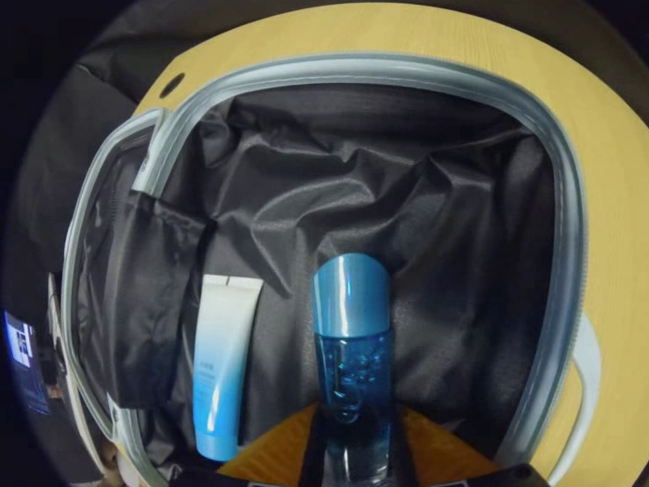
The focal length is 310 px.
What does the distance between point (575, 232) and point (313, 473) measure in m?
0.142

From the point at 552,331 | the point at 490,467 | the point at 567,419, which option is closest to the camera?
the point at 490,467

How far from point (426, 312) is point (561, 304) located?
72mm

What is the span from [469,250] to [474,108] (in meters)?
0.087

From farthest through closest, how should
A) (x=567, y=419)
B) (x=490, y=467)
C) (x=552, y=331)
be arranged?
(x=567, y=419) → (x=552, y=331) → (x=490, y=467)

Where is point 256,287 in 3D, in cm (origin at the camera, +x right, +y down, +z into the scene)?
(-4.4, 3.1, 18.3)

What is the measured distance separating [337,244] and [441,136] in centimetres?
9.4

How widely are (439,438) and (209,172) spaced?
0.241 metres

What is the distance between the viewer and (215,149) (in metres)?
0.211

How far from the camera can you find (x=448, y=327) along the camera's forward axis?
13.6cm

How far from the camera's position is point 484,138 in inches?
5.21

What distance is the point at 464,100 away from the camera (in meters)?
0.121

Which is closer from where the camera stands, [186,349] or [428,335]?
[428,335]

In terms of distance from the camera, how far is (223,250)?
0.653ft

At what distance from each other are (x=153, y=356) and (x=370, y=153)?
21.5 centimetres

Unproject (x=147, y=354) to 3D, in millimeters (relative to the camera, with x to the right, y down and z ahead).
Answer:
(-129, 81, 167)

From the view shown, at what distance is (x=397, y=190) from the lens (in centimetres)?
16.6

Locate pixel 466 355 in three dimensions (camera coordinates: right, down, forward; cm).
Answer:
(7.2, 6.3, 12.7)

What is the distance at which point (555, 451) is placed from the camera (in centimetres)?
10.7

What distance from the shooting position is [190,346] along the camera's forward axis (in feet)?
0.609

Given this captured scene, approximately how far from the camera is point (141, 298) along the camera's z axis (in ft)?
0.547

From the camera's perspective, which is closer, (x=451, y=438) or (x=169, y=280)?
(x=451, y=438)

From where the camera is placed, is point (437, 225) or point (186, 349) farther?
point (186, 349)
